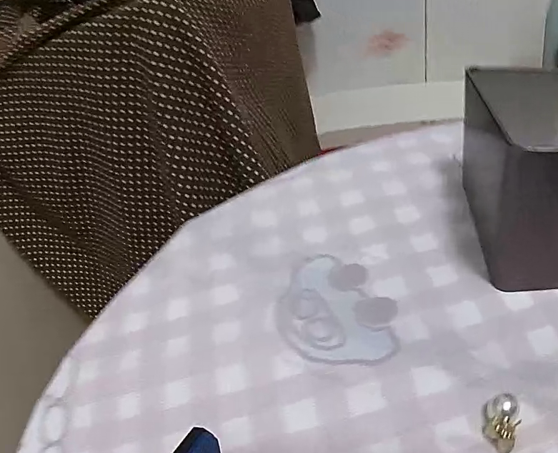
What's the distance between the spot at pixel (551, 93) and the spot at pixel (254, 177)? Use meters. ~0.427 meters
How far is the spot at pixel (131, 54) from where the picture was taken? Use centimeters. ~50.4 centimeters
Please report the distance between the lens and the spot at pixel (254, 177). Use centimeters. ~58.3 centimeters
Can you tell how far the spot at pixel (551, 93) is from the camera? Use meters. ~0.191 meters
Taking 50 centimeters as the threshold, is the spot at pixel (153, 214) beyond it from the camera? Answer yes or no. Yes
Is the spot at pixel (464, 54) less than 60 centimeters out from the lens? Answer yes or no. No
